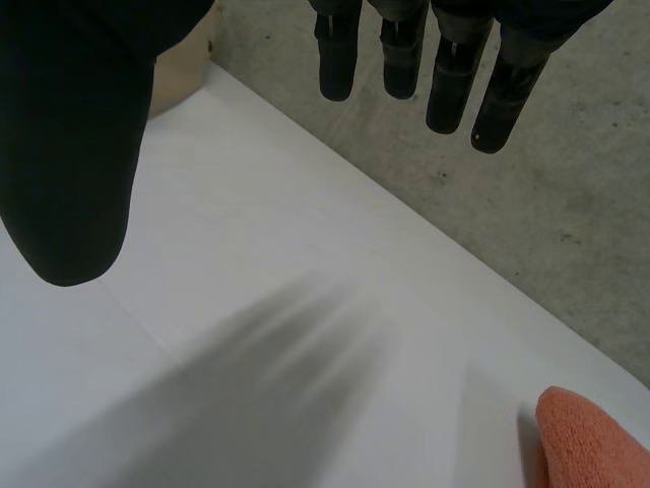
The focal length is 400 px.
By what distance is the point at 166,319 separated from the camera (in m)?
0.23

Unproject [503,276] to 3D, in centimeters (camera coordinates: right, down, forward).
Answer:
(29.4, 5.7, 64.5)

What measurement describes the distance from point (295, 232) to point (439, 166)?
361 millimetres

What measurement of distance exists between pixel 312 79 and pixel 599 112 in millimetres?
454

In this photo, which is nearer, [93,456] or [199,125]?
[93,456]

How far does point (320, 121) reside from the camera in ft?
2.42

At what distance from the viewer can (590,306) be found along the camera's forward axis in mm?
595

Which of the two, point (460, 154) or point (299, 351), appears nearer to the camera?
point (299, 351)

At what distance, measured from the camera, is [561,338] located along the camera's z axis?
0.56 metres

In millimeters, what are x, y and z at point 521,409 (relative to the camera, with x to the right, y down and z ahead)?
(174, 147, 346)

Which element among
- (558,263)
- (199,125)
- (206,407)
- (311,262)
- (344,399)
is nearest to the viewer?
(206,407)

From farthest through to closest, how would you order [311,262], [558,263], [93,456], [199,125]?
[558,263] > [199,125] > [311,262] > [93,456]

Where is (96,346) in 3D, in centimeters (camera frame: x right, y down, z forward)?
(-11.1, 5.2, 19.6)

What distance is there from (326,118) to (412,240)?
0.31 metres

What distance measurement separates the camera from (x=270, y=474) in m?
0.19

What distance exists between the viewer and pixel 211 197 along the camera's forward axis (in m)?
0.36

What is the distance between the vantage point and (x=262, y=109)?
0.71 metres

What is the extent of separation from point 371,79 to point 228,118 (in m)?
0.27

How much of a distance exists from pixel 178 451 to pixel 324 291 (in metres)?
0.18

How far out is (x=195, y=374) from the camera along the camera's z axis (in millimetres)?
211

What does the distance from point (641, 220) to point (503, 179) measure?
187 mm

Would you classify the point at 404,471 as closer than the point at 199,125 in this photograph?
Yes

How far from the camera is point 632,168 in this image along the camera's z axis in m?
0.54
